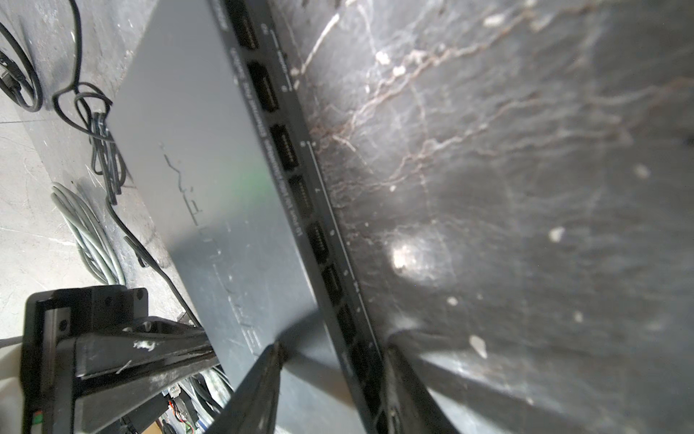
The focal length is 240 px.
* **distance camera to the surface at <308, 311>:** 3.1 in
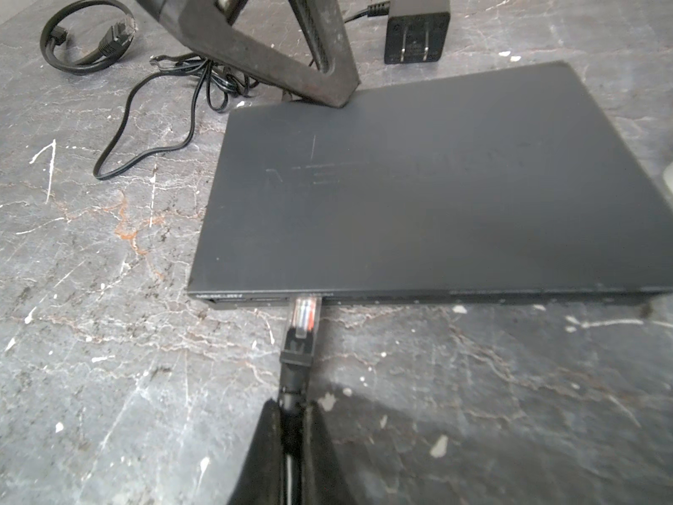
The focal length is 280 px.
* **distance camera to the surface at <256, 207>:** 4.5 in
